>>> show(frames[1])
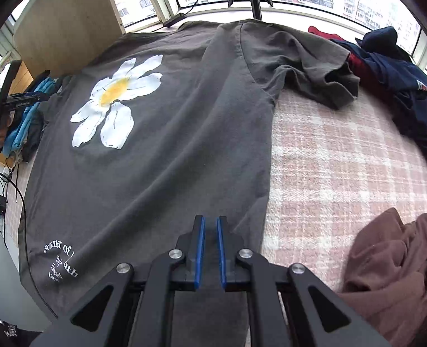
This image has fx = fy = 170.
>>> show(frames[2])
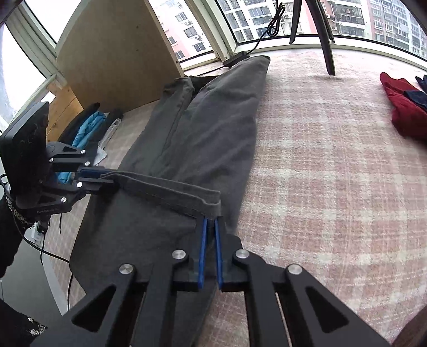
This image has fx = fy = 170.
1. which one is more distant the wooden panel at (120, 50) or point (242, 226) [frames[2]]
wooden panel at (120, 50)
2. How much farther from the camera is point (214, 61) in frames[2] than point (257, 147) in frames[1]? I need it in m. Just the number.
0.258
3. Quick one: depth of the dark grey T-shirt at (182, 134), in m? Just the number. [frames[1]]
0.170
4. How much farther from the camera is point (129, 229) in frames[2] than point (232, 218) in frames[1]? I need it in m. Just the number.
0.042
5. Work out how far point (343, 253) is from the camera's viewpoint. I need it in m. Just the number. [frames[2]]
0.103
